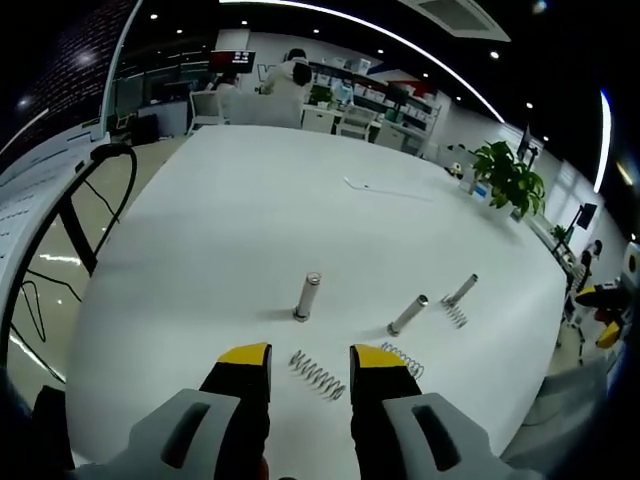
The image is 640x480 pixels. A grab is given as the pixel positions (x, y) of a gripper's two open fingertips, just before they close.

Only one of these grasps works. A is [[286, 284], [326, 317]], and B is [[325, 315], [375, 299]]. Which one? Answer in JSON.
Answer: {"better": "A", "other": "misses"}

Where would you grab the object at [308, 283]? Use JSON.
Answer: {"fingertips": [[288, 291], [325, 303]]}

